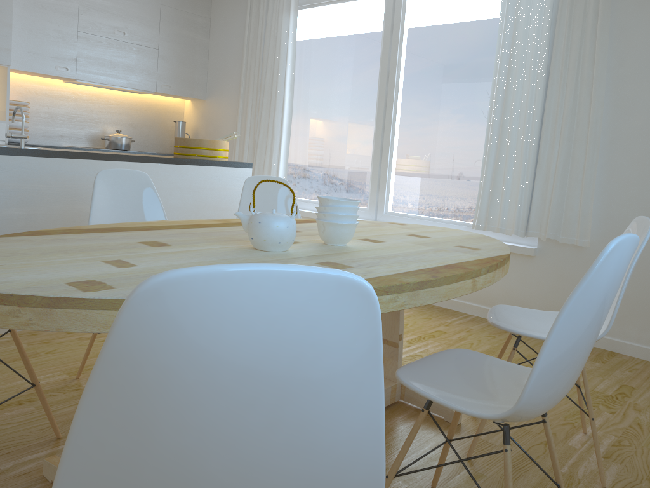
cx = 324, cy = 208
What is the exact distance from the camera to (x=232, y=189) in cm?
388

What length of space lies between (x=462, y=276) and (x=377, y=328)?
99cm

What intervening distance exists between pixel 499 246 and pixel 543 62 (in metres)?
1.84

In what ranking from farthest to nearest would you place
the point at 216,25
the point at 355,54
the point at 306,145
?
the point at 216,25 > the point at 306,145 > the point at 355,54

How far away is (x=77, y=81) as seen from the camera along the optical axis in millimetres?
5007

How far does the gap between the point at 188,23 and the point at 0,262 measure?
16.4ft

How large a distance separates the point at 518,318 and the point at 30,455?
1781 mm

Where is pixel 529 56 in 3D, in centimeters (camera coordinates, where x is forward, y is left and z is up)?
(362, -132, 98)

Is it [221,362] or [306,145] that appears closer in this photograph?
[221,362]

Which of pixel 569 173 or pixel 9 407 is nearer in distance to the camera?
pixel 9 407

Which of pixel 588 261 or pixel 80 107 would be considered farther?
pixel 80 107

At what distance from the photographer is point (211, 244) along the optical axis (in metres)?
1.71

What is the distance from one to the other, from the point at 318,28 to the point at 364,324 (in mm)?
4770

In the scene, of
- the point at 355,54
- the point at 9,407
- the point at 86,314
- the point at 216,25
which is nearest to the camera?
the point at 86,314

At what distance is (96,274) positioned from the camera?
1208mm

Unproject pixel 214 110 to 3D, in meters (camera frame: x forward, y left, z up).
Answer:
(5.93, 1.17, 1.03)

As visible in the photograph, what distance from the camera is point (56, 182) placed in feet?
9.80

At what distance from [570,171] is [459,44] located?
1.30m

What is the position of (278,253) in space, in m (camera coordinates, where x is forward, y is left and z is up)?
(1.66, 0.14, -0.13)

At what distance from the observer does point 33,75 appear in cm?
492

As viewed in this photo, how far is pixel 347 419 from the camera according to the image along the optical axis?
67 cm

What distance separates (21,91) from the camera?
5.02m

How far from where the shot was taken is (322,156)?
5.05 m
